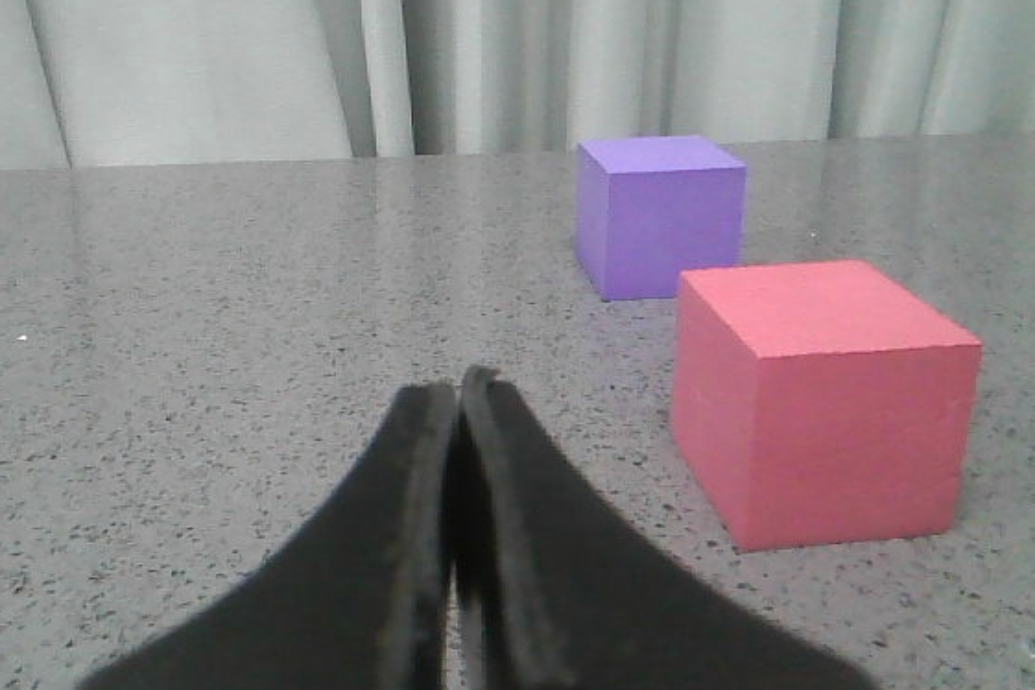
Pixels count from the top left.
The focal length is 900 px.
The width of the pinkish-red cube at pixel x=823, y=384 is 87 mm.
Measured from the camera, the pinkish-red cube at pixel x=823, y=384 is 231 mm away.
